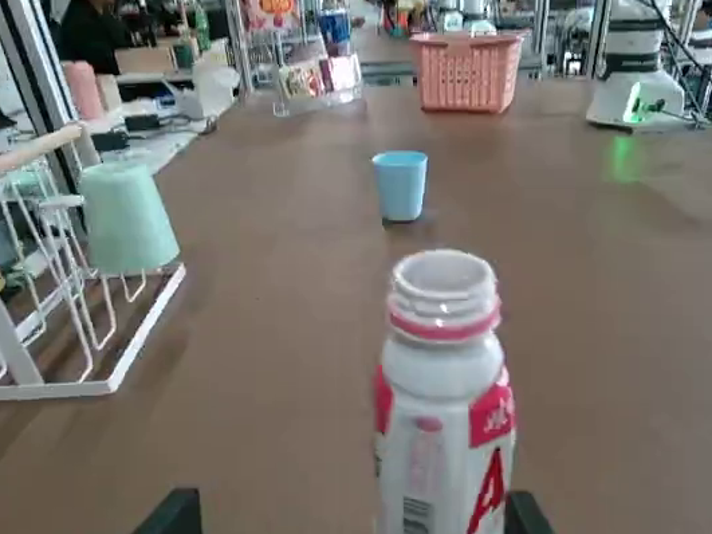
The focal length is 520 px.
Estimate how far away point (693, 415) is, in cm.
39.6
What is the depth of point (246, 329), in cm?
52.4
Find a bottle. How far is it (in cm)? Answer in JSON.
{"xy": [445, 415], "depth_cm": 18.9}
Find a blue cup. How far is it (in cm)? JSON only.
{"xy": [401, 171], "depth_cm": 69.0}
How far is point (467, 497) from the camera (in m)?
0.210
